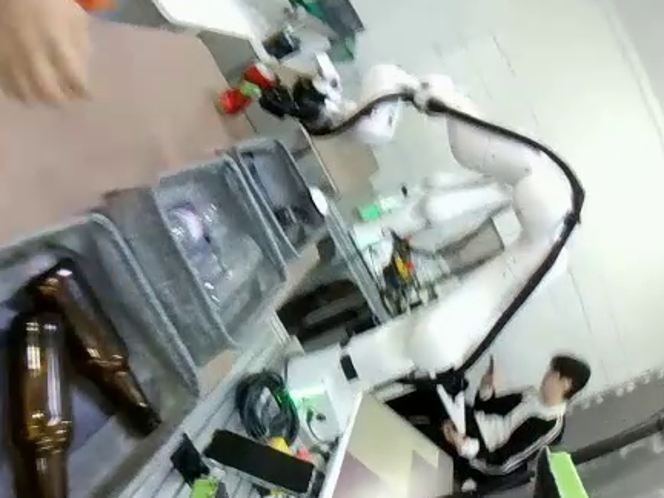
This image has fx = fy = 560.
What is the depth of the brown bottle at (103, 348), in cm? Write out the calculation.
Real size: about 4.9 cm
Edges: (78, 365), (121, 337)
Size in pixels = sqrt((121 - 78)^2 + (365 - 337)^2) = 51 px
Distance from the camera = focal length * real size / size in pixels = 560 * 4.9 / 51 = 53.8 cm
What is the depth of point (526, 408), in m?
2.677
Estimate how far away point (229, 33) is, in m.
1.465
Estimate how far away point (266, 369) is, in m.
1.075
